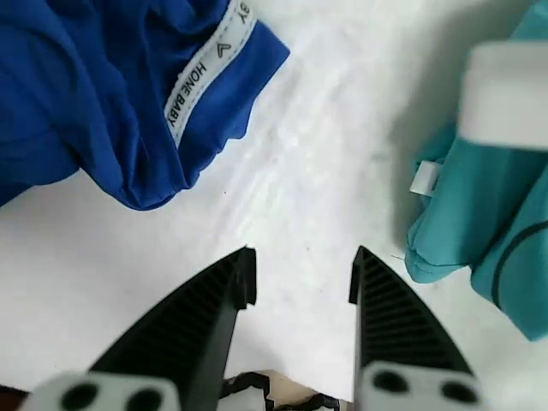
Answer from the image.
<question>Camera-to-point x=67, y=288 range?</question>
<answer>about 21.6 centimeters</answer>
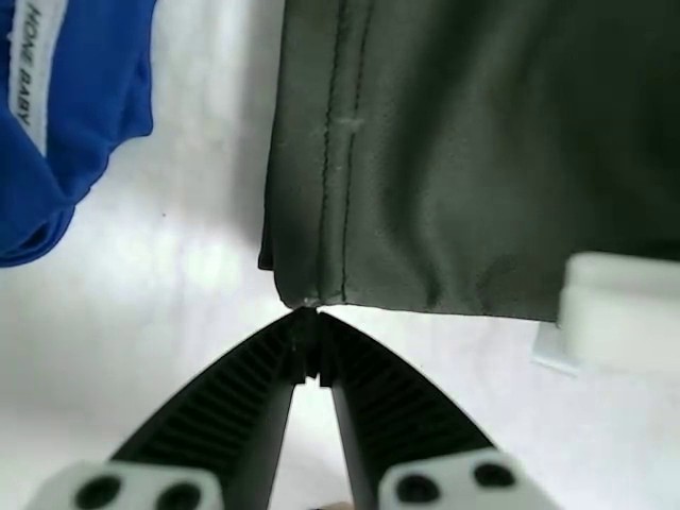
<question>Camera-to-point x=509, y=407 range?</question>
<answer>about 17.6 centimeters</answer>
